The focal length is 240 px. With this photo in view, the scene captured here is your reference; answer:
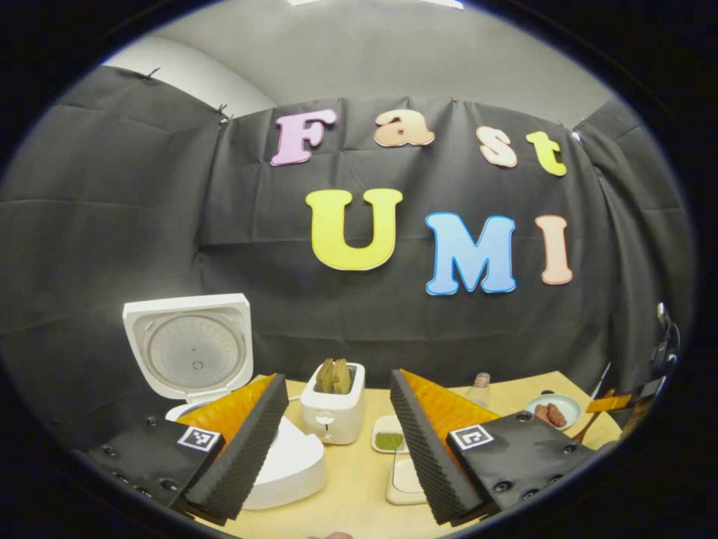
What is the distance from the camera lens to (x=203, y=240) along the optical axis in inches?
34.51

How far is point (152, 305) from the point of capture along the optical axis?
28.1 centimetres

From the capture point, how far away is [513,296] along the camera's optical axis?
776mm

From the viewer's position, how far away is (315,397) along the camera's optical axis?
1.508ft

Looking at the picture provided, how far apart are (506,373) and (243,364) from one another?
38.24 inches

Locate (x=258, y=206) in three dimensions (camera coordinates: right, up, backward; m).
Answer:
(-0.402, 0.294, -0.872)

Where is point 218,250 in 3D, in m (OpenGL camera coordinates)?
(-0.584, 0.094, -0.871)

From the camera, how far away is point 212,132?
2.818ft

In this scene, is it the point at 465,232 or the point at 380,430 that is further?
the point at 465,232

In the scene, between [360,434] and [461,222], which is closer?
[360,434]

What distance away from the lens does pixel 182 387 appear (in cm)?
34.2

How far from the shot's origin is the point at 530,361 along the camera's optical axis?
0.75 metres

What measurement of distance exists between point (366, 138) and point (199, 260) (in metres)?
0.94

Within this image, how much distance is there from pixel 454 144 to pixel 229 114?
1.24 meters

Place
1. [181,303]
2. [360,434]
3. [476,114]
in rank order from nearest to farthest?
[181,303] < [360,434] < [476,114]

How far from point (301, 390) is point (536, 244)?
3.666 feet

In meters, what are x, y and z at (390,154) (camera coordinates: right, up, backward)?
(0.133, 0.517, -0.843)

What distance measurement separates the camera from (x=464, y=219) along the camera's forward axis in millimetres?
811

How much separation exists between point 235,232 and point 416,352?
89.7 centimetres

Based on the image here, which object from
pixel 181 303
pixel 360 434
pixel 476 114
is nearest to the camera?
pixel 181 303

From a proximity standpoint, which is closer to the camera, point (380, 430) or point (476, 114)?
point (380, 430)

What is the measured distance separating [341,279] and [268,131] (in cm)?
85.8

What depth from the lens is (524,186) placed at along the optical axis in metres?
0.78
